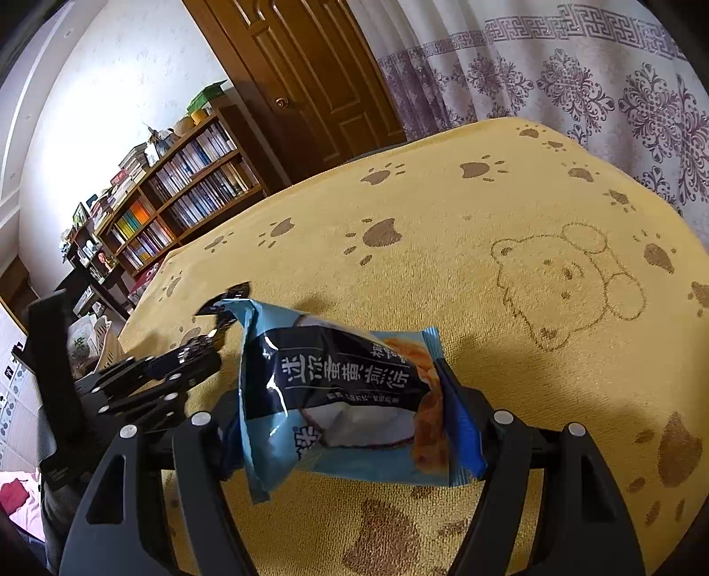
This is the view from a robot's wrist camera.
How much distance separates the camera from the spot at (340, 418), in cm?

7.5

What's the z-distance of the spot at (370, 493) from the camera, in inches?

4.2

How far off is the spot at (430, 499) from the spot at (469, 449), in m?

0.053

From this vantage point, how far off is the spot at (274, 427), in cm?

6.9

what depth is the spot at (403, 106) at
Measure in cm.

105.2

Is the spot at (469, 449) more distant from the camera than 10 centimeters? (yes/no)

no

